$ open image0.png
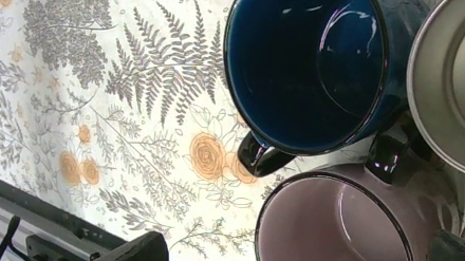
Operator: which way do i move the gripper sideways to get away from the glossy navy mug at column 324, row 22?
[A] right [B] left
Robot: [B]
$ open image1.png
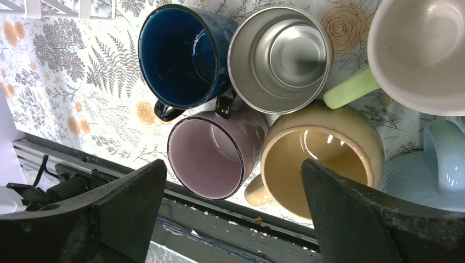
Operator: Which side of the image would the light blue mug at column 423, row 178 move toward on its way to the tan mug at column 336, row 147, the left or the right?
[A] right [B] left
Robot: [B]
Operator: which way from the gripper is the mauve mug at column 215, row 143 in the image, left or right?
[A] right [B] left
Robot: [B]
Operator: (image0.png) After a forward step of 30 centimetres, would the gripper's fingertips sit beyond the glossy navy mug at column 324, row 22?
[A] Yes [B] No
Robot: [A]
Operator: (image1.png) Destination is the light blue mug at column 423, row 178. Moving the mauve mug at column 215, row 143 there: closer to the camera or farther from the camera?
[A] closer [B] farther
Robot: [A]
